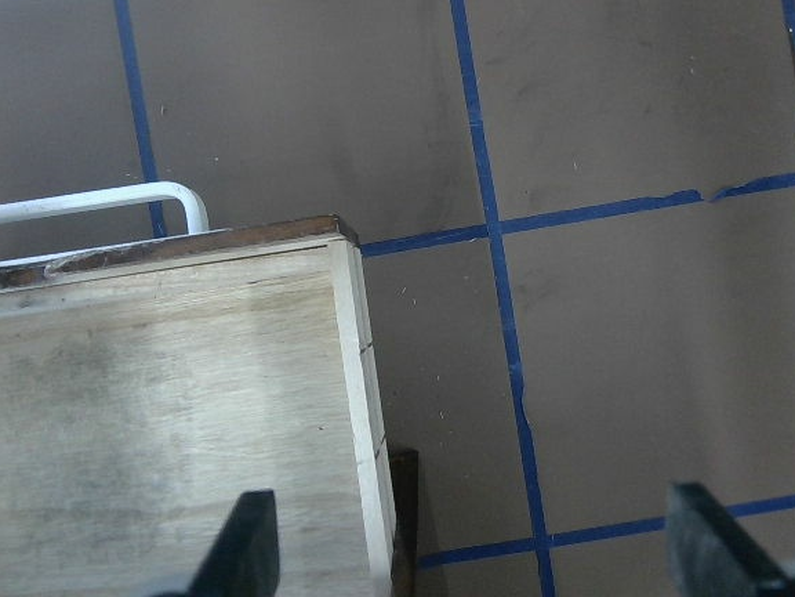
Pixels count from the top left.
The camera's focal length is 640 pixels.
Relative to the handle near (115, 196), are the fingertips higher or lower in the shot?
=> lower
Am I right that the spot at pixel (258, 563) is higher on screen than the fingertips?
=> no
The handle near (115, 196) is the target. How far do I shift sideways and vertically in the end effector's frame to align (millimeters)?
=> left: 170, up: 76
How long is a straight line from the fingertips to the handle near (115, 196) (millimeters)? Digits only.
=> 256
